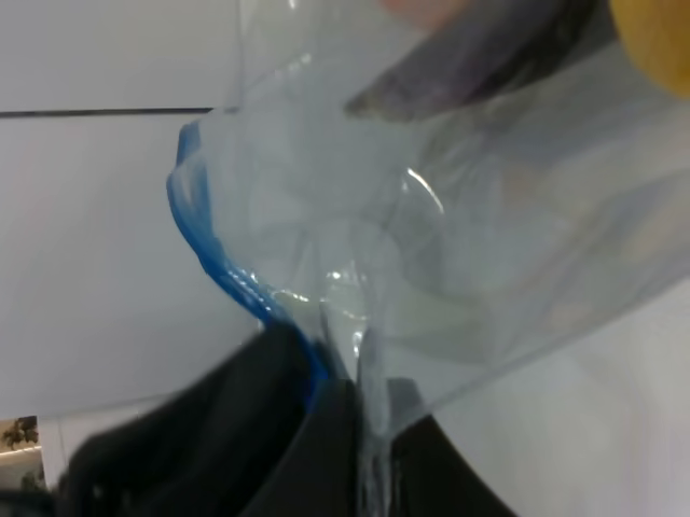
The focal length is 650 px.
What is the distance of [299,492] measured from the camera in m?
0.080

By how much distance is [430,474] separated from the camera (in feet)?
0.281

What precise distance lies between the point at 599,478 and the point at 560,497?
33 mm

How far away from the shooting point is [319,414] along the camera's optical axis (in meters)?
0.100

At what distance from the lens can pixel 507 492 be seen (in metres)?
0.354

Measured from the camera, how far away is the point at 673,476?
0.822 feet

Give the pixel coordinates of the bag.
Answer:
(485,238)

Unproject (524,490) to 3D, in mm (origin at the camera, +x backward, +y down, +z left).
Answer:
(-340, 119, -91)

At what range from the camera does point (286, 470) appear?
0.281ft

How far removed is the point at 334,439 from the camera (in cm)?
9.3

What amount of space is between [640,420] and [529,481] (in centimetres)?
9.1

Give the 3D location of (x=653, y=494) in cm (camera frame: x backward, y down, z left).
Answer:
(-26.0, 9.3, -12.0)

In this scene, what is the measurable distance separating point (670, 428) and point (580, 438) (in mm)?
53

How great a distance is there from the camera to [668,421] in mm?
250
